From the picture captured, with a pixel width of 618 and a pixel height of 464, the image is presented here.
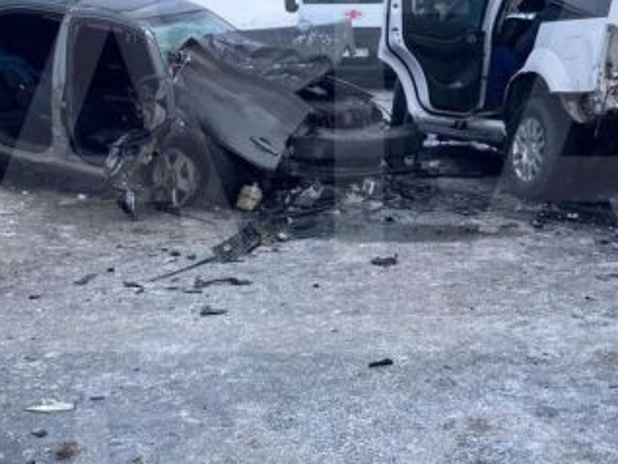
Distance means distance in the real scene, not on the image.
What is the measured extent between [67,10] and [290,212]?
245cm

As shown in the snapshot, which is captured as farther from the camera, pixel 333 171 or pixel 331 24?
pixel 331 24

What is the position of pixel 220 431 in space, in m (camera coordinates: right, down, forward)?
(-0.37, 0.85, 4.44)

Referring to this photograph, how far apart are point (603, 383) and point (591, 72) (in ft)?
11.4

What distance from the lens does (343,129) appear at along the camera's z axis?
847cm

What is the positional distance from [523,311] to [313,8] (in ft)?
34.9

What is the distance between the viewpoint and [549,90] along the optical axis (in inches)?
319

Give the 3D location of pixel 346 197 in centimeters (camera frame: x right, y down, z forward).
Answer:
(31, -28, 852)

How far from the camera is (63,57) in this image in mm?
8447

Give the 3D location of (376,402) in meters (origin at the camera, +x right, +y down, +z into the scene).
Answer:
(0.31, 0.78, 4.70)

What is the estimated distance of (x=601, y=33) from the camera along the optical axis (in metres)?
7.65

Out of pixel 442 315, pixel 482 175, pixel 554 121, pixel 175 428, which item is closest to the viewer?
pixel 175 428

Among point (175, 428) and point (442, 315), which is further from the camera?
point (442, 315)

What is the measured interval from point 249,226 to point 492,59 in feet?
10.5

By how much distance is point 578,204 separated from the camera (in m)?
8.50

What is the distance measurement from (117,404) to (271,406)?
0.69 metres

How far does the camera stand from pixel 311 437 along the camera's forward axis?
436 cm

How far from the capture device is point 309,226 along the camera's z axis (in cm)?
793

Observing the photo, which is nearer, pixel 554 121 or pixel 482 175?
pixel 554 121

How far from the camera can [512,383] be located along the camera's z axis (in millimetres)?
4858

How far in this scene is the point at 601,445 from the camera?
13.8ft

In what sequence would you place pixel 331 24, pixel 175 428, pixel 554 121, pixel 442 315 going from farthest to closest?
pixel 331 24
pixel 554 121
pixel 442 315
pixel 175 428

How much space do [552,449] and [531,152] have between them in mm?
4725
